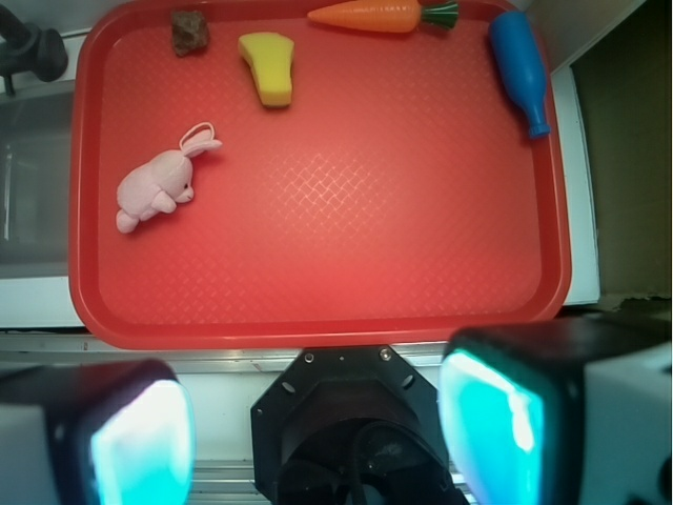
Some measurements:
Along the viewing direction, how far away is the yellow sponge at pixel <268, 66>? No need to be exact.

270 mm

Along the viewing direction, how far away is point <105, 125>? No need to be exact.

287 mm

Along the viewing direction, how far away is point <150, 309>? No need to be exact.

279 mm

